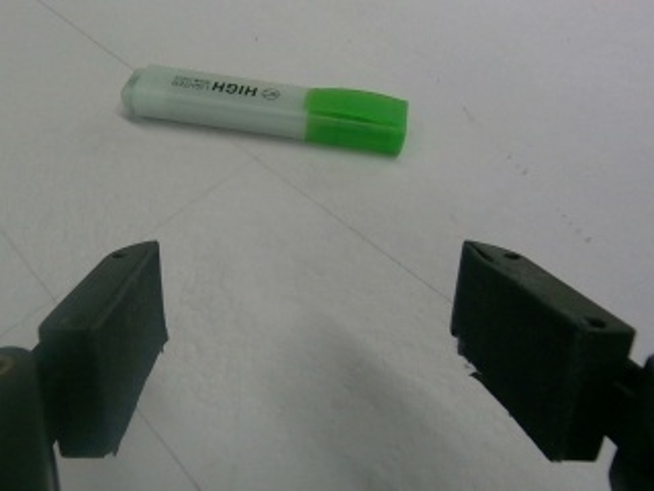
would the green cap be more than 3.6 cm across
Yes or no?
Answer: No.
From end to end, how long is the green cap?
Answer: 4.0 cm.
